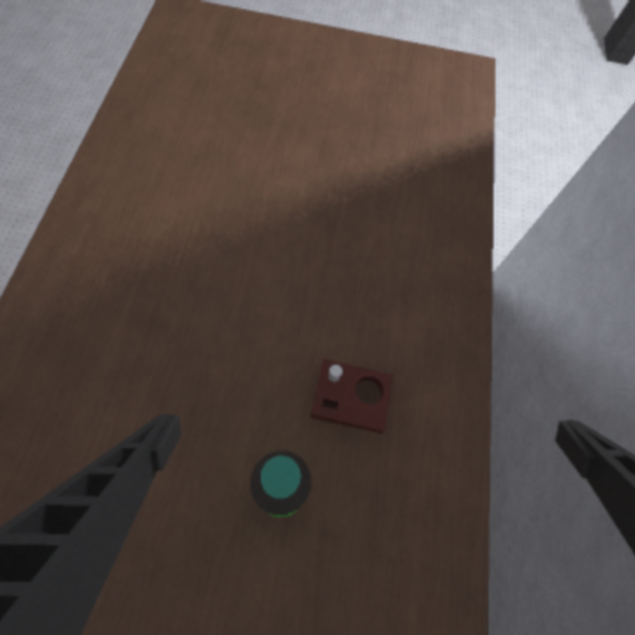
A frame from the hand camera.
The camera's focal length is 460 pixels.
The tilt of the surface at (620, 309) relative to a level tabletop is 90 deg.
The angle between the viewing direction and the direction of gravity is 24 deg.
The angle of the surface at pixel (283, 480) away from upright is 90 deg.
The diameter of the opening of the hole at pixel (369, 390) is 33 millimeters.
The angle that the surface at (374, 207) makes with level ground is 0 deg.
